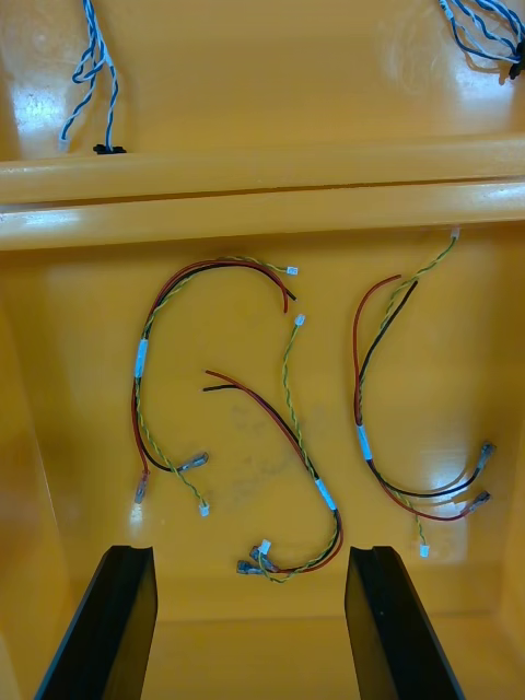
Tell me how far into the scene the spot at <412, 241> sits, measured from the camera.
The depth is 22.9 centimeters.
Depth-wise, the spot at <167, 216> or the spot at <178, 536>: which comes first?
The closer one is the spot at <167, 216>.
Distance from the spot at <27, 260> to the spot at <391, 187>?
18.9 centimeters
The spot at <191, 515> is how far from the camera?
The camera is 28.0 centimeters from the spot at <191, 515>.
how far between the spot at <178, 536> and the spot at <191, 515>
I'd say 1.9 centimeters.
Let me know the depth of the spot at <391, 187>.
16.2 centimeters or so.
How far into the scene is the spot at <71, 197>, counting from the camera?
16.4 centimeters.
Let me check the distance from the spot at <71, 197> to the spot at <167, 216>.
3.7 centimeters or so.
